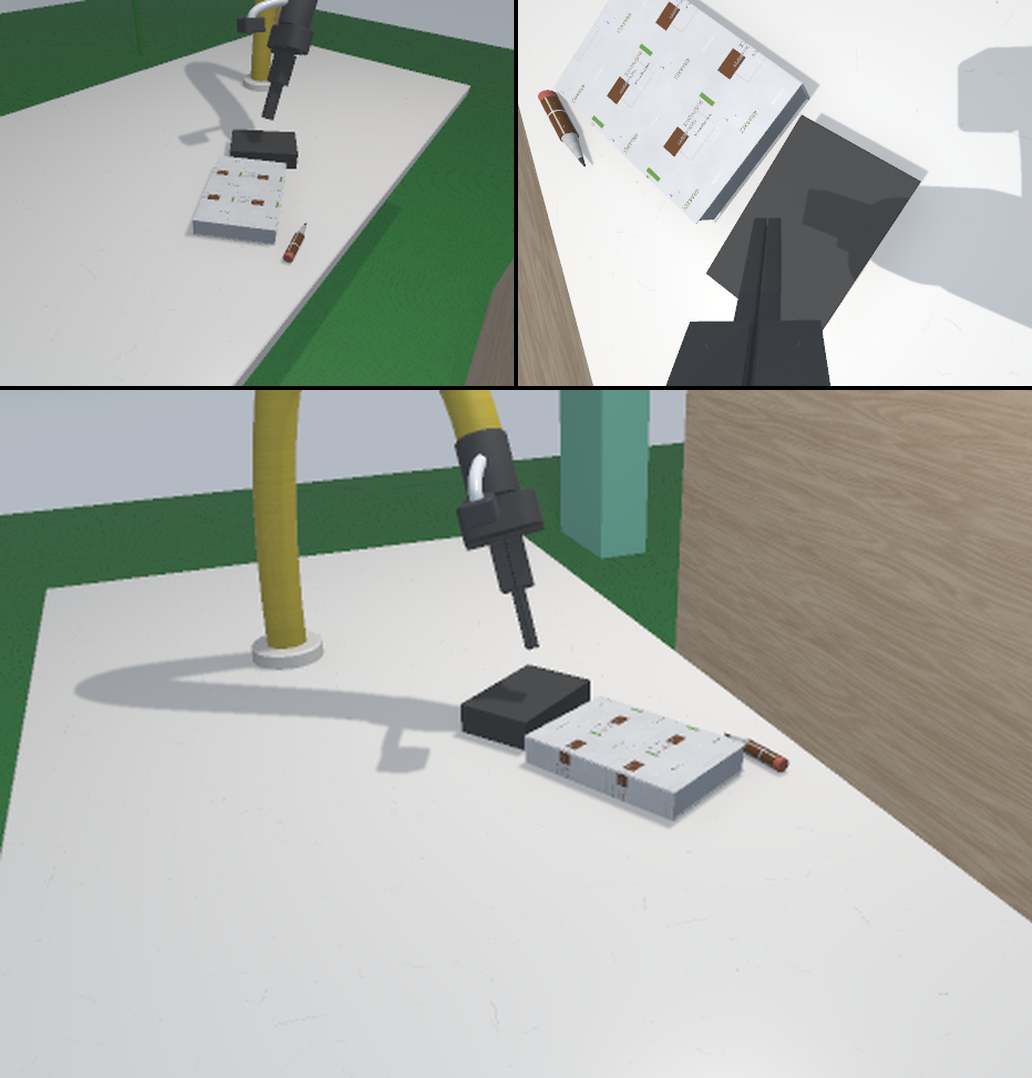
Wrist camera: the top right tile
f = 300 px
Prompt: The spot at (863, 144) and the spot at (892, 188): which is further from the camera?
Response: The spot at (863, 144).

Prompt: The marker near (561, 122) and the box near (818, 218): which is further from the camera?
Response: The marker.

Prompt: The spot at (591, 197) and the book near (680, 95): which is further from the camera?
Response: The spot at (591, 197).

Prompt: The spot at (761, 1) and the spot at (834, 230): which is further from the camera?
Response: The spot at (761, 1).

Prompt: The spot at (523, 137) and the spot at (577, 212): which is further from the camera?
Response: The spot at (523, 137).

